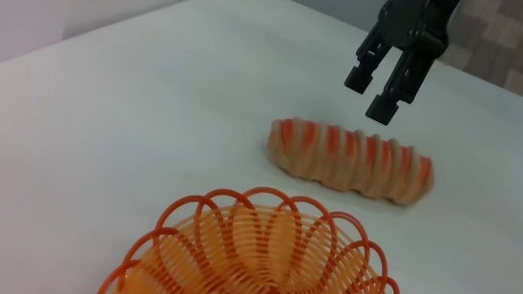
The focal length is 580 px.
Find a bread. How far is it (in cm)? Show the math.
Pixel: (348, 158)
Edges: (267, 142), (433, 180)
Span in pixels = √((433 - 267)² + (180 - 142)²) = 170 px
True span ≈ 13.6 cm
Distance from the camera = focal length · true span / span in pixels = 580 · 13.6 / 170 = 46.4 cm
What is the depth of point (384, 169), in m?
0.45
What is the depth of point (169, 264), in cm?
30.3
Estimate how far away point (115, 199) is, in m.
0.39
